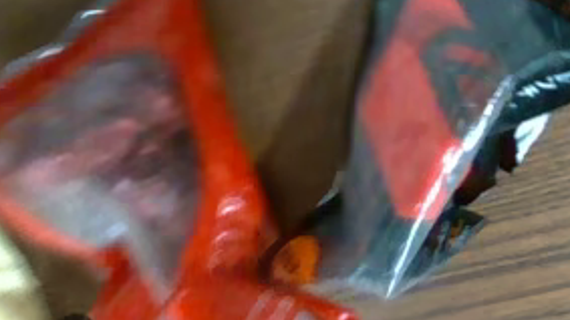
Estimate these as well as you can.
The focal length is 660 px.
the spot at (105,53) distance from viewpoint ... 20 cm.
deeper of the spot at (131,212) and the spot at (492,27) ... The spot at (131,212).
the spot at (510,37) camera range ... 16 cm.
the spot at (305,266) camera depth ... 19 cm.
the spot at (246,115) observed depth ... 22 cm.
